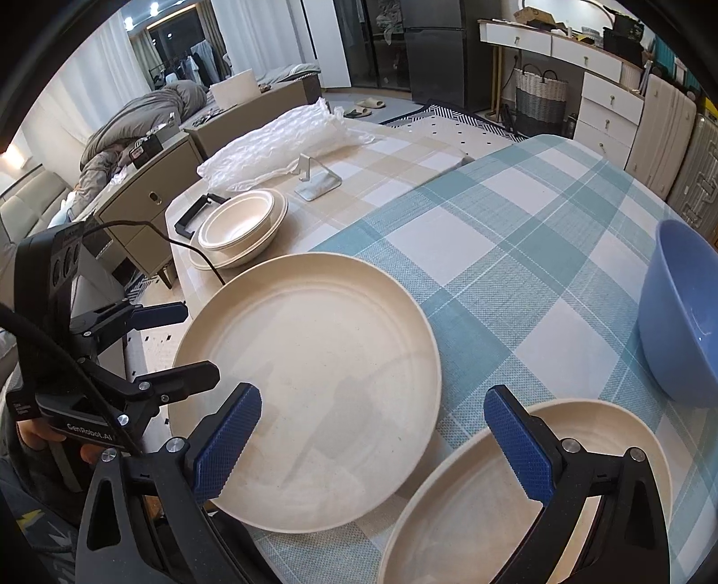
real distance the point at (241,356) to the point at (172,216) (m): 0.707
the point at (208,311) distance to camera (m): 0.224
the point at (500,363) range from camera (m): 0.192
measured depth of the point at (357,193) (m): 0.513
